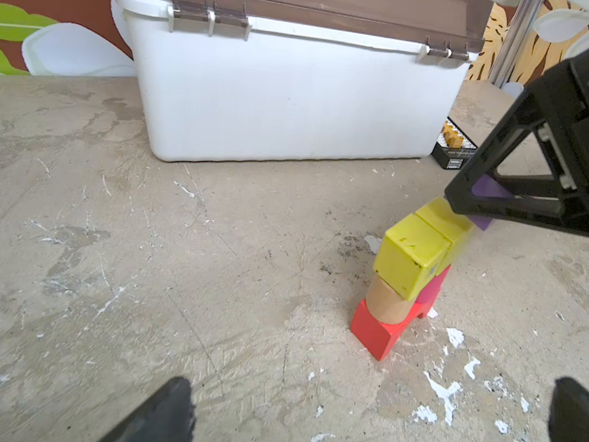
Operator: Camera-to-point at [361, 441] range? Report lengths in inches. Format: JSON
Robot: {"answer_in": 8.2}
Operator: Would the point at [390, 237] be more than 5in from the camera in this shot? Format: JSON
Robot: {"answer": true}
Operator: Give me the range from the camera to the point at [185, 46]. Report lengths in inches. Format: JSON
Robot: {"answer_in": 11.3}
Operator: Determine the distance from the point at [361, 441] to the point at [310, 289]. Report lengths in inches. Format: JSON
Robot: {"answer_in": 4.0}
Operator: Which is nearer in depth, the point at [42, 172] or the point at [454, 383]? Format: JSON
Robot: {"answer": "point at [454, 383]"}
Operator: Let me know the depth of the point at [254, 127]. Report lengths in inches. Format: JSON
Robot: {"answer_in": 13.6}
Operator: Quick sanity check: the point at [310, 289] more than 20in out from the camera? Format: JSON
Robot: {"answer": false}
